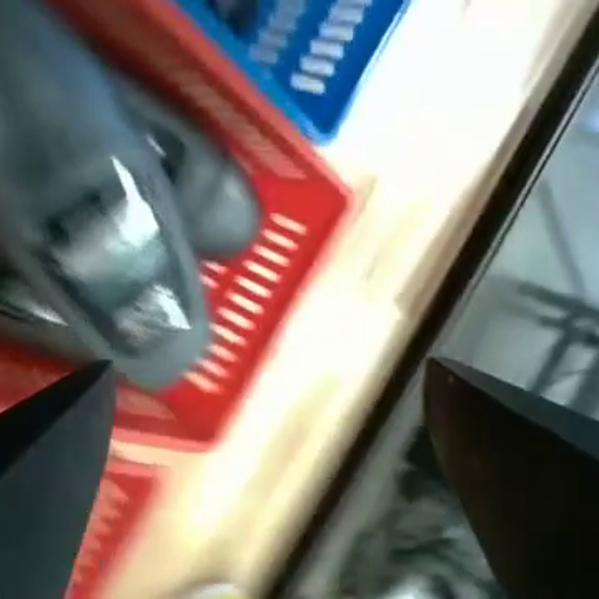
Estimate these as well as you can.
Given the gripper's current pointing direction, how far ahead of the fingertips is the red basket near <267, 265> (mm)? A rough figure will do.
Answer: 108
